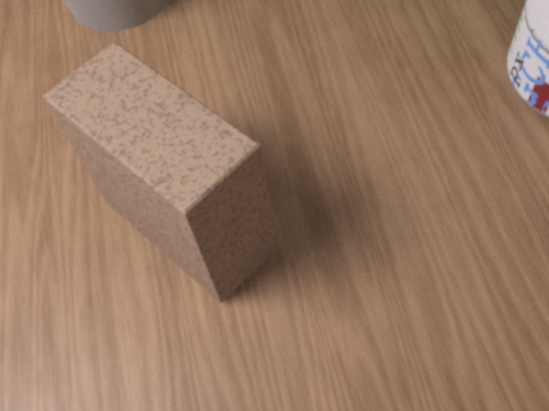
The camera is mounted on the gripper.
I'd like to know the distance between pixel (39, 210) and the box at (169, 167).
Options: 8.8 inches | 38.0 inches | 18.3 inches | 4.2 inches
4.2 inches
I'd like to know the distance between pixel (543, 319) and pixel (265, 136).
Options: 2.7 inches | 5.3 inches
5.3 inches
I'd like to know the distance between pixel (426, 160) and pixel (127, 215).
Options: 8.3 inches | 5.0 inches | 1.8 inches | 3.0 inches
5.0 inches
I'd like to know the distance between pixel (504, 173) and pixel (492, 405).
Options: 2.5 inches | 5.8 inches | 3.8 inches
3.8 inches
Is the box at (169, 167) or pixel (543, 319) the nearer one?
Options: the box at (169, 167) | pixel (543, 319)
the box at (169, 167)
At what distance from the camera does pixel (127, 215) appear?
Options: 2.3 inches | 9.7 inches | 4.7 inches
9.7 inches
Camera-to-pixel (492, 405) range?
Options: 13.2 inches | 8.2 inches
8.2 inches
